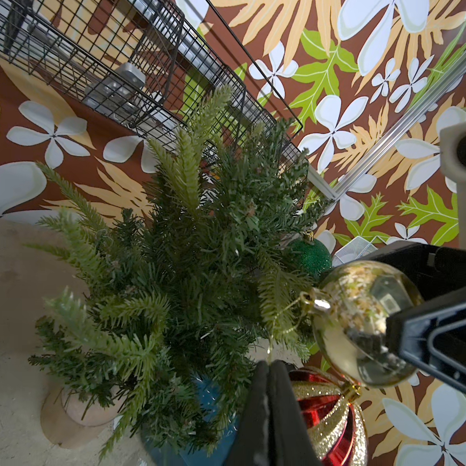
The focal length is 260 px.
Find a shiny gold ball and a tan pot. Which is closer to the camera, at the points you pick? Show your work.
Shiny gold ball: at (365, 290), depth ~ 12.4 cm
Tan pot: at (70, 429), depth ~ 28.0 cm
Compare the depths: 12.4 < 28.0
Closer: shiny gold ball
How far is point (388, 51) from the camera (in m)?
0.606
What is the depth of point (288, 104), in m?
0.563
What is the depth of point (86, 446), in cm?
30.6
